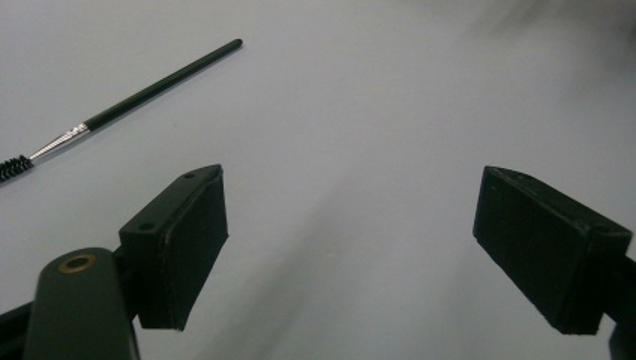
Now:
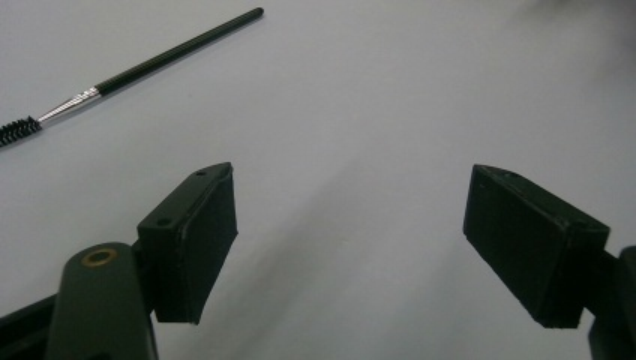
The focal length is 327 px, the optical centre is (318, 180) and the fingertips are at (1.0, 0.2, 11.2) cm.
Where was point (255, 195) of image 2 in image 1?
[248, 212]
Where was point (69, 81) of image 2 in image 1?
[60, 119]
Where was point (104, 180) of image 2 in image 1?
[95, 211]
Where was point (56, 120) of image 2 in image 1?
[46, 157]
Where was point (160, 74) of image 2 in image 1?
[145, 107]
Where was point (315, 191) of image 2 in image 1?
[307, 205]
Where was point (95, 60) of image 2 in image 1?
[83, 98]
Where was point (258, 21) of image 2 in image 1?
[238, 51]
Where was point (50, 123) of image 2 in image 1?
[41, 160]
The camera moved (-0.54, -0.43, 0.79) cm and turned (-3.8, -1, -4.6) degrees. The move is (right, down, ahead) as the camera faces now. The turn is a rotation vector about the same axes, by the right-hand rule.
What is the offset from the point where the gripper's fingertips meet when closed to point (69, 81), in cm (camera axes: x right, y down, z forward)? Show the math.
In image 1: (60, 119)
Lens distortion: small
With the camera's turn undone = (60, 119) rotated by (3.8, 1, 4.6) degrees = (72, 77)
Shift in y = 77 − 81 = -4 px, too small to triangulate
Estimated depth ≈ 17.4 cm
Right of the camera ≈ -13.4 cm
Down from the camera ≈ -5.3 cm
Offset = (right, down, depth) − fingertips = (-13.4, -5.3, 17.4) − (1.0, 0.2, 11.2) = (-14.4, -5.5, 6.2) cm
Between the fingers? no
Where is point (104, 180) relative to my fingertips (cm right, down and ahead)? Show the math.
In image 1: (95, 211)
Lens distortion: small
With the camera's turn undone = (95, 211) rotated by (3.8, 1, 4.6) degrees = (103, 172)
Shift in y = 172 − 180 = -8 px, too small to triangulate
Estimated depth ≈ 15.2 cm
Right of the camera ≈ -10.1 cm
Down from the camera ≈ 0.0 cm
Offset = (right, down, depth) − fingertips = (-10.1, 0.0, 15.2) − (1.0, 0.2, 11.2) = (-11.1, -0.2, 4.0) cm
Between the fingers? no
